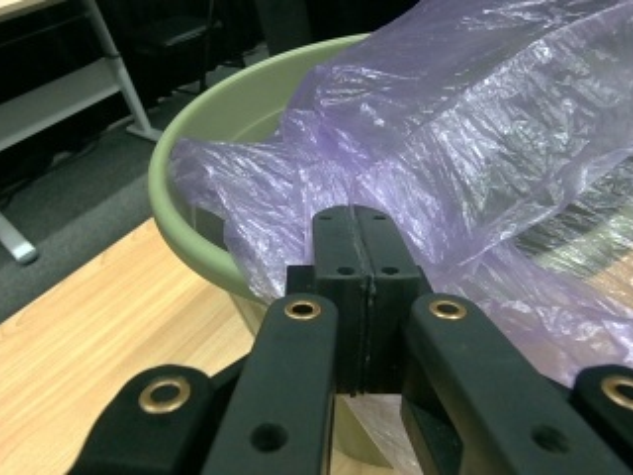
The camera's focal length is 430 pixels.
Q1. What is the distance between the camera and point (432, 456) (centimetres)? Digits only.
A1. 7

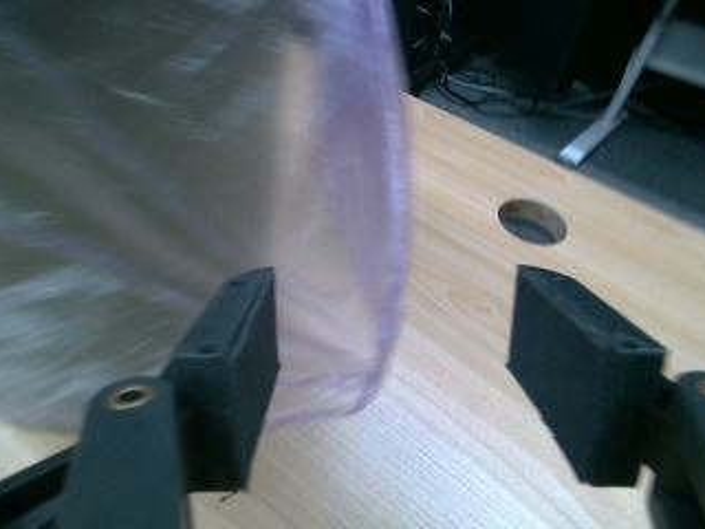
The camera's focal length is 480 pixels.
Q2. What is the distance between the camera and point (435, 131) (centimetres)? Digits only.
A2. 41

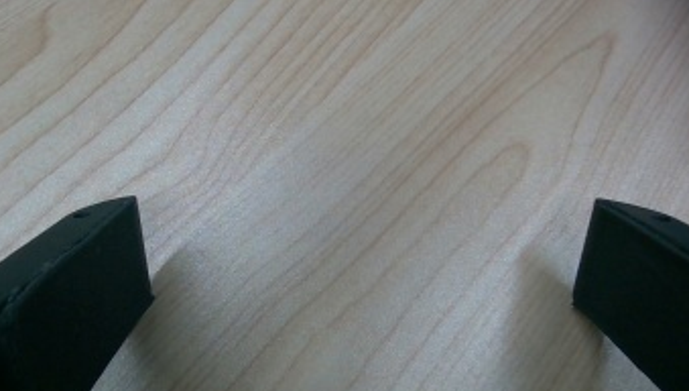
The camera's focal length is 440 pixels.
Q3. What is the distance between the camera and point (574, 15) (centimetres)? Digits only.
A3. 14

